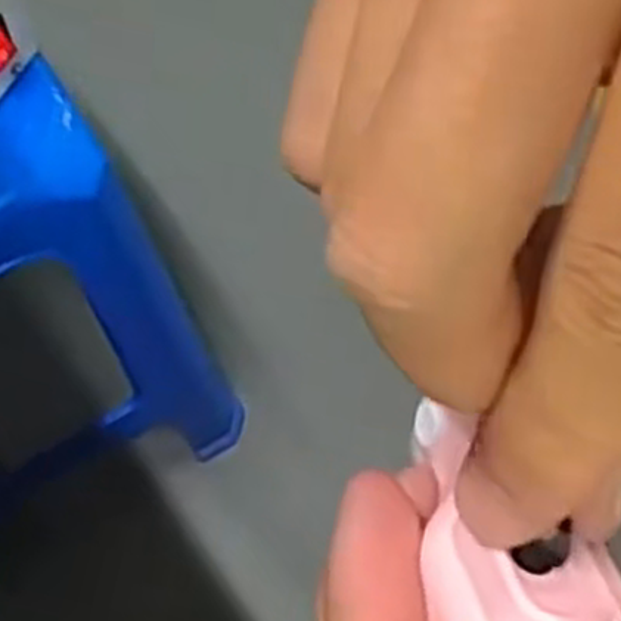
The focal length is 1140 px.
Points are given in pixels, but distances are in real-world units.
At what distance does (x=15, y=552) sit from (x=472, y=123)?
82.9cm

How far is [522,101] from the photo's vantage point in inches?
4.59

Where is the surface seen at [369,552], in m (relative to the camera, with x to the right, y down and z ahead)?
(0.009, 0.035, 0.166)

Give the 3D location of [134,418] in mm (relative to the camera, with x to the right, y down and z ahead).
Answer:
(-135, 83, 873)

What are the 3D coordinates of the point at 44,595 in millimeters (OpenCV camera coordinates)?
(-204, 219, 868)

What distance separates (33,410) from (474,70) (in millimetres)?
892

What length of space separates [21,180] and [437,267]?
540 mm

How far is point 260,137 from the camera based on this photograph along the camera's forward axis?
3.873ft

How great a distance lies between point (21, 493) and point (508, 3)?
86.5 centimetres

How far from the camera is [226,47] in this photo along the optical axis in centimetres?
123.6

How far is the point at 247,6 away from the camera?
1.26 metres

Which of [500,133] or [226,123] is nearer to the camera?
[500,133]

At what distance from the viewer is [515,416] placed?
0.14 m

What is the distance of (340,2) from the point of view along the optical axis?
152 mm

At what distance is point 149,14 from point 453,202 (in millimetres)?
1147

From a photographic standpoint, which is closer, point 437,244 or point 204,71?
point 437,244

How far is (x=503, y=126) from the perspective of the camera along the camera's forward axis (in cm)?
11.7

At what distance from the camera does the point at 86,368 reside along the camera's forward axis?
100.0 centimetres

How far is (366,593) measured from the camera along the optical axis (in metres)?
0.16

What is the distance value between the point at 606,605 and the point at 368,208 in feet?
0.22
